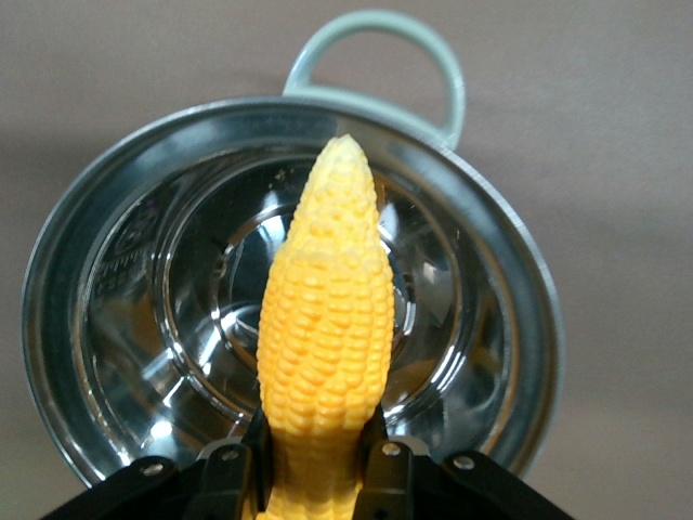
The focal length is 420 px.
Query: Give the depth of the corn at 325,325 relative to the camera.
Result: 0.121 m
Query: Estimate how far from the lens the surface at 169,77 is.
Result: 0.279 m
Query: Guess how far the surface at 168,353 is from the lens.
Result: 0.267 m
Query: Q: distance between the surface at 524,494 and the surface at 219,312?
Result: 0.230 m
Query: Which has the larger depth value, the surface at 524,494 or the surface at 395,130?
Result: the surface at 395,130
